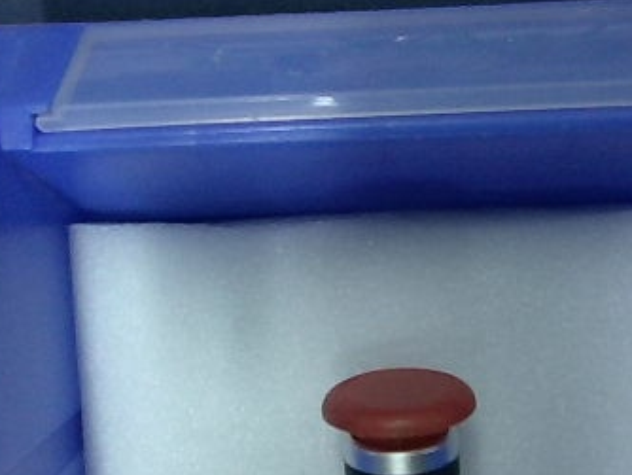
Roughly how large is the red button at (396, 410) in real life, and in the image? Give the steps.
Physical size ≈ 3.7 cm
Opposite edges: (322, 410), (474, 410)
Size in pixels = 474 - 322 = 152 px
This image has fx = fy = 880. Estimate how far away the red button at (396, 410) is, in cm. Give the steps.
Distance from the camera = focal length × physical size / size in pixels = 880 × 3.7 / 152 = 21.4 cm
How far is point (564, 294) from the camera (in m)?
0.234
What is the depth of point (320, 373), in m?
0.239
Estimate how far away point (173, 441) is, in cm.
24.2
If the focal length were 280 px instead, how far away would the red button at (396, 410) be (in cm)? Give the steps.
Distance from the camera = focal length × physical size / size in pixels = 280 × 3.7 / 152 = 6.8 cm
